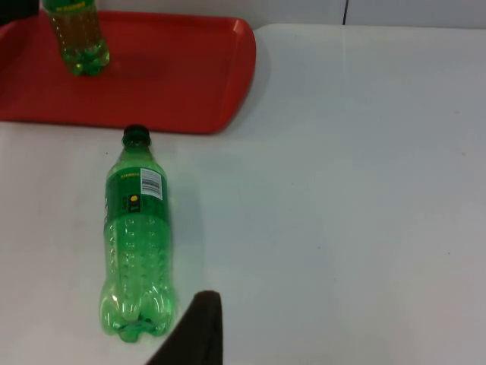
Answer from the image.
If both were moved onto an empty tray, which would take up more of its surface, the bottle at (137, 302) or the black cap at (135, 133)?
the bottle

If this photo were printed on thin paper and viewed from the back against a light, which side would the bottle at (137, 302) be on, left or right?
right

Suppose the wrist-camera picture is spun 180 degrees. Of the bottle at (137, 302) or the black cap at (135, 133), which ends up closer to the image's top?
the bottle

